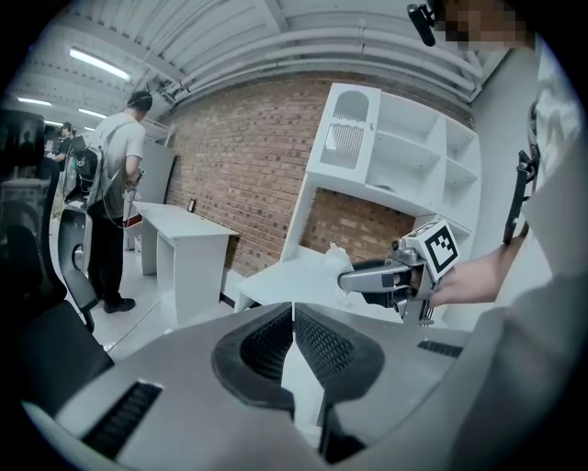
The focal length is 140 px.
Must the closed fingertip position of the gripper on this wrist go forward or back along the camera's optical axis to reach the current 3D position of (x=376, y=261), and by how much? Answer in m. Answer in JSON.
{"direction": "forward", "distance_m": 0.123}

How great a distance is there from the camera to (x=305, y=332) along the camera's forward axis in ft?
0.274

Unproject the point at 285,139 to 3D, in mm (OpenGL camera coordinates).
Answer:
(-67, 808, -1048)

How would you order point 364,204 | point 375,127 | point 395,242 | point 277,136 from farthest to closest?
point 277,136, point 364,204, point 375,127, point 395,242

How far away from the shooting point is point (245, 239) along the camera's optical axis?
1204 mm

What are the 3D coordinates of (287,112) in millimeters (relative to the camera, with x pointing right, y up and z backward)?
(-55, 1114, -1033)

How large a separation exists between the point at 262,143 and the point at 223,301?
5.232ft

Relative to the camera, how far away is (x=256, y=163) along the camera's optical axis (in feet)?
3.734

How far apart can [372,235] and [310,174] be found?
1.911ft

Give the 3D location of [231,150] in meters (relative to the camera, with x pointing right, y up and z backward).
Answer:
(-0.626, 0.858, -1.230)

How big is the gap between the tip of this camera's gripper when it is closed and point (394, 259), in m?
0.191

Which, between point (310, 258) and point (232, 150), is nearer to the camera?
point (310, 258)

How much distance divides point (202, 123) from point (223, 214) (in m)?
1.444

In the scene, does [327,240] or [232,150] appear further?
[232,150]

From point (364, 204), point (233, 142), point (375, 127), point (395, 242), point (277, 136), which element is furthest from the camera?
point (233, 142)

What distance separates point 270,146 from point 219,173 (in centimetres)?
62.6

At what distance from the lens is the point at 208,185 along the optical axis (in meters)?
1.350

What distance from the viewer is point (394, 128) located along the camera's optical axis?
28.43 inches

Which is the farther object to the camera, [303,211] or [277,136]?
[277,136]

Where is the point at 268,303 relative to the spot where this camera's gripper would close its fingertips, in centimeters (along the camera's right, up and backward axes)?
(-8.2, -15.7, -28.4)

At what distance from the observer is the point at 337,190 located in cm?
85.0

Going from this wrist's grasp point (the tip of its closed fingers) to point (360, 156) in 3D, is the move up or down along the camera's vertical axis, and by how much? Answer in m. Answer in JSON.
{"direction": "up", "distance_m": 0.435}

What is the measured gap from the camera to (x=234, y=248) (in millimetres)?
1252

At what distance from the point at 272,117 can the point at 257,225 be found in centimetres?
104.3

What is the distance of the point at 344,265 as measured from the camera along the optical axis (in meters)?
0.194

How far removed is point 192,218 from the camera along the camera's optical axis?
1.193 meters

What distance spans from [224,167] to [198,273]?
41.00 inches
